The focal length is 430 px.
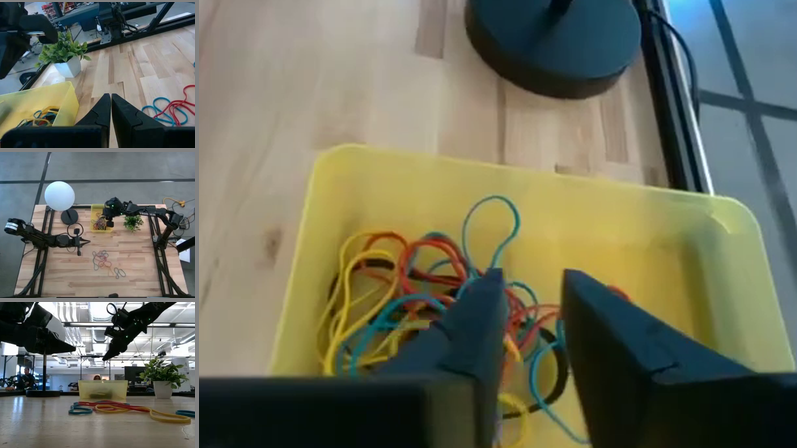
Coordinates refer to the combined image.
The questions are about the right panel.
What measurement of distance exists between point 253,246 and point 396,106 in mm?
135

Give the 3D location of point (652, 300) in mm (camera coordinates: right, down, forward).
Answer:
(107, 54, 296)

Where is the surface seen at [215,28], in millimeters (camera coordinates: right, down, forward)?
(-199, -138, 296)

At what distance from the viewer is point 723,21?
1.92m

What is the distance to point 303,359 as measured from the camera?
0.658 feet

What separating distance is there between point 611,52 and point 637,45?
0.03 m

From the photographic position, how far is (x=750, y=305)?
0.836ft

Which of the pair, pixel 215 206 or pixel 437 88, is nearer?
pixel 215 206

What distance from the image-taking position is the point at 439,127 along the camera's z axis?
1.019ft

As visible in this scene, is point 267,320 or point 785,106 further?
point 785,106

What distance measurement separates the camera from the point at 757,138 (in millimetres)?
1647

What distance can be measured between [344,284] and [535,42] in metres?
0.23

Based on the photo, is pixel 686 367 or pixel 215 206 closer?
pixel 686 367

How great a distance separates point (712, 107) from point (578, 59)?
1.57 m

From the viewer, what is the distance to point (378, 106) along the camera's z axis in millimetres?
304

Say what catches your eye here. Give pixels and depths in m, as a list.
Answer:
- bin (737, 268): 0.269 m

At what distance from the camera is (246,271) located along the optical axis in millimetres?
241

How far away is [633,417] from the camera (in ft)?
0.22
